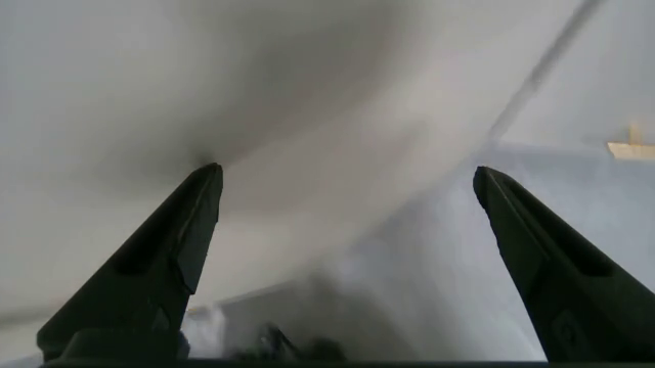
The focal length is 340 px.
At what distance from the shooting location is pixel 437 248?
0.698 meters

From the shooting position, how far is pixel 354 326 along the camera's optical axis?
0.697 meters

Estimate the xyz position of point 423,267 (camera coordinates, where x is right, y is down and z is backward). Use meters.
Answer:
(0.203, 0.174, -0.696)

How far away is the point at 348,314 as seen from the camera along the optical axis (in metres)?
0.707

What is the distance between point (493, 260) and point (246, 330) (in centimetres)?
55.7

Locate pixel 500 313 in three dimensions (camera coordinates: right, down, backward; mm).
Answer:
(337, 249, -638)

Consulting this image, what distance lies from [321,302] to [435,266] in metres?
0.254

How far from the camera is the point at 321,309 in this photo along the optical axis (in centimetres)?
72.5

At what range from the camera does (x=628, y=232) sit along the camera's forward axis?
638 millimetres

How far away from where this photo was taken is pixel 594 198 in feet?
2.170

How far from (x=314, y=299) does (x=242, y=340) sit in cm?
19.7

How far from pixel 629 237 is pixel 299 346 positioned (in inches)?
27.24

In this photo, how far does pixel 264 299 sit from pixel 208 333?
0.546 ft

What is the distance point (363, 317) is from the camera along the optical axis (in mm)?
698

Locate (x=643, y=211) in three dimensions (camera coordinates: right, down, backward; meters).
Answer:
(0.615, 0.052, -0.641)

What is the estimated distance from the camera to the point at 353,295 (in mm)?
715

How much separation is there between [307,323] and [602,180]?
676 millimetres

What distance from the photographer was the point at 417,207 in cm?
72.3
